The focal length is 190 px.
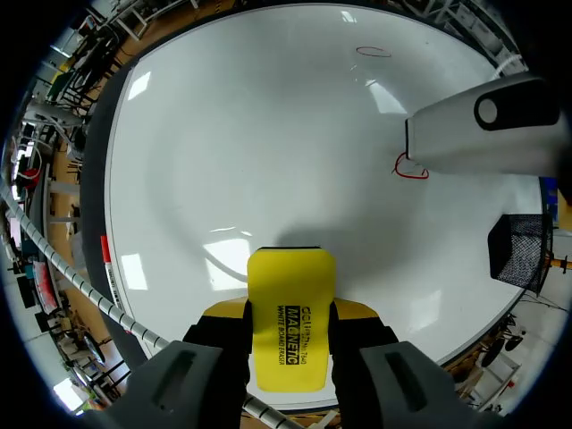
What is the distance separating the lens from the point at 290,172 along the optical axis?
0.150 m

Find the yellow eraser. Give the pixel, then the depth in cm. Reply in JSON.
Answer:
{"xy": [287, 327], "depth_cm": 9.2}

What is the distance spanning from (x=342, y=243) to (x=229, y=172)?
4.42 inches

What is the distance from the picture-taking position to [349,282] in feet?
0.484

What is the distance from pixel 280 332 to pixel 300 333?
0.038 ft

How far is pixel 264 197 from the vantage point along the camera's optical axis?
0.495 feet

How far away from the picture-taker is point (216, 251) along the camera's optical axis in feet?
0.500

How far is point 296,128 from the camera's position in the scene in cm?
15.0

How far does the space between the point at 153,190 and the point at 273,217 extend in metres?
0.131

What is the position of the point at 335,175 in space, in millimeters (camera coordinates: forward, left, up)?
(148, -37, 35)

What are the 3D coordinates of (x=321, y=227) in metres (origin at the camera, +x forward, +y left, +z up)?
(0.149, -0.024, -0.007)

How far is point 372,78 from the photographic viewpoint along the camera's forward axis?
14.6cm

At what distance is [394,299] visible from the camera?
14.5 centimetres

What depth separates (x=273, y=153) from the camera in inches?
5.94

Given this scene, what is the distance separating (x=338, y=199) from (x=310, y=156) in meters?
0.042
